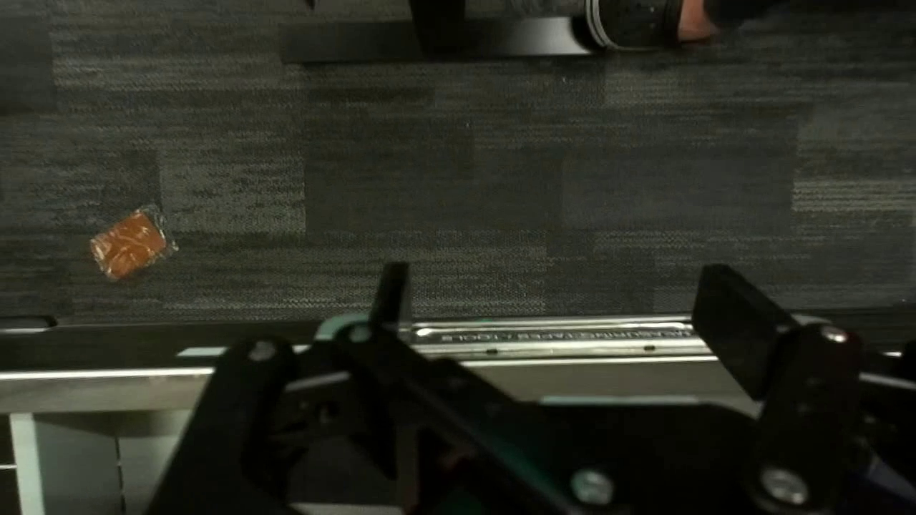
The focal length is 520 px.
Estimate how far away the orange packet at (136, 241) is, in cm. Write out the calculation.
True size ≈ 17.6 cm
Opposite edges: (97, 264), (163, 226)
Size in pixels = √((163 - 97)² + (264 - 226)²) = 76 px
Depth = focal length × true size / size in pixels = 520 × 17.6 / 76 = 120.4 cm
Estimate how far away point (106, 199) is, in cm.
119.2
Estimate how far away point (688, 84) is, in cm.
115.7
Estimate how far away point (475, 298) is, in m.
1.193
